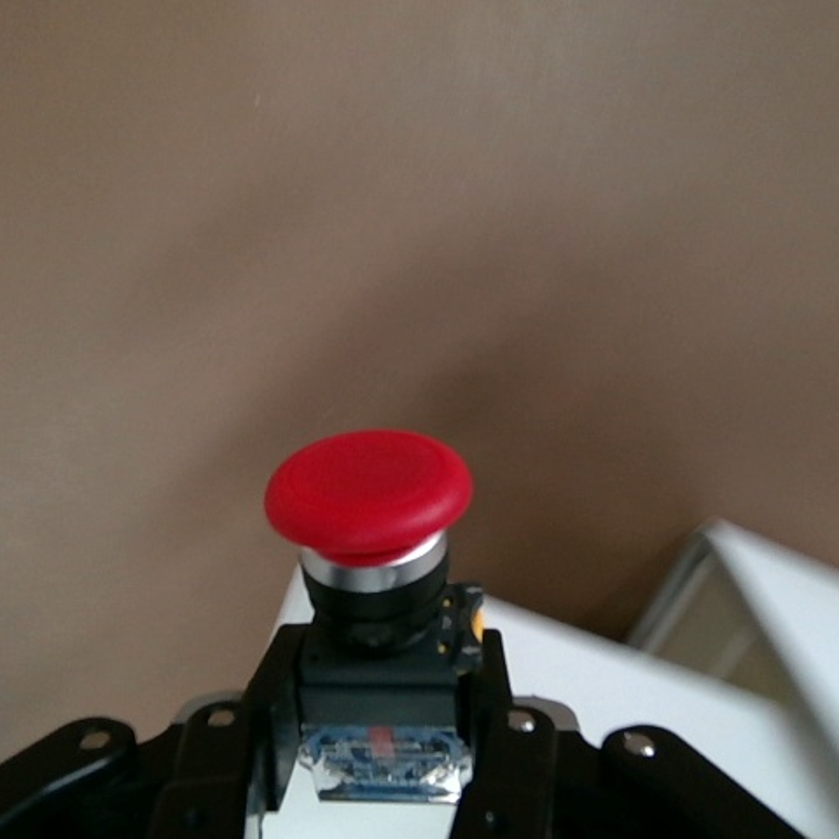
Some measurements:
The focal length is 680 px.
The red-capped button measures 1.5 in across.
The red-capped button has a depth from the camera of 4.9 in.
